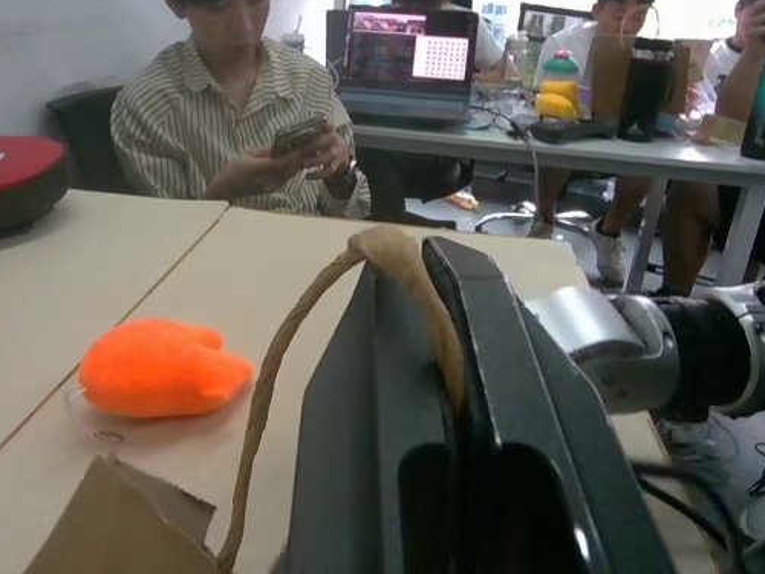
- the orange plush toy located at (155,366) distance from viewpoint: 39.2 centimeters
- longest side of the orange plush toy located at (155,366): 11.3 centimeters
